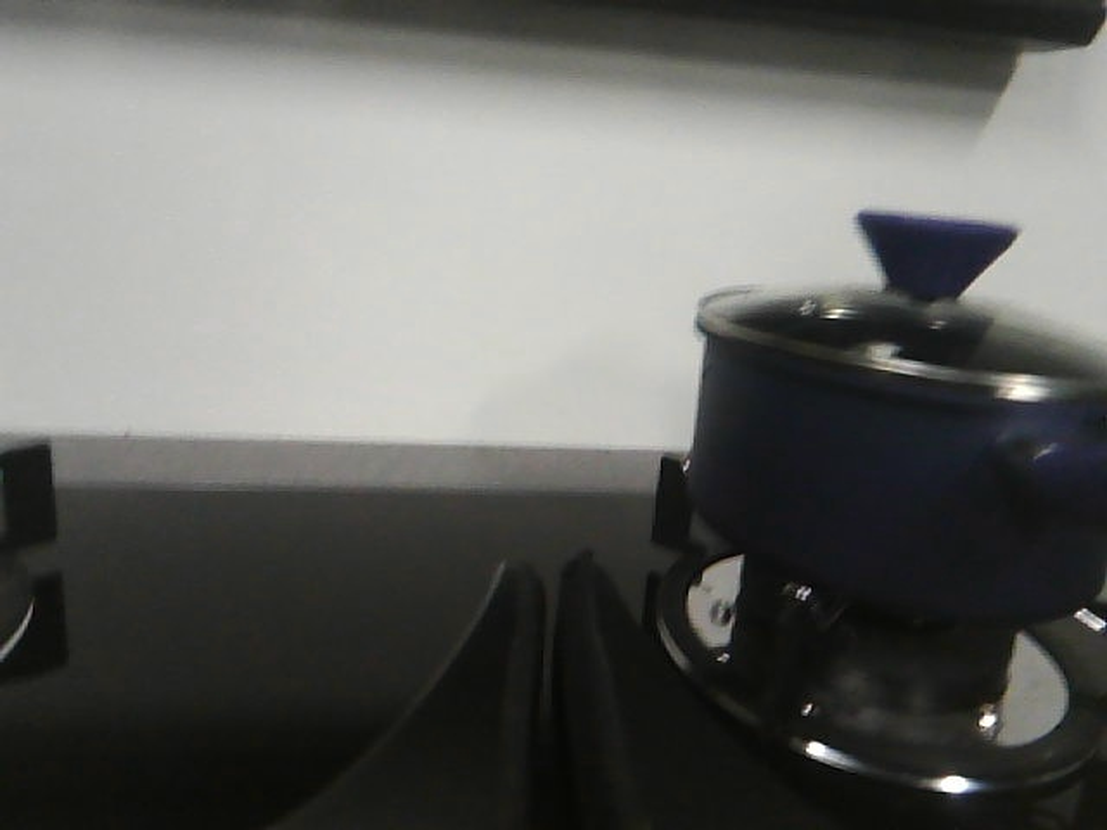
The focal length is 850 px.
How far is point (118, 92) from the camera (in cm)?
50.6
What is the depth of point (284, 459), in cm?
55.6
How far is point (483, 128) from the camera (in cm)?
54.2
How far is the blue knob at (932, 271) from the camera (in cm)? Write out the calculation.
Actual size ≈ 3.2 cm
Edges: (930, 302), (938, 217)
Size in the image = √((938 - 930)² + (302 - 217)²) = 85 px
Depth = focal length · actual size / size in the image = 850 · 3.2 / 85 = 32.0 cm
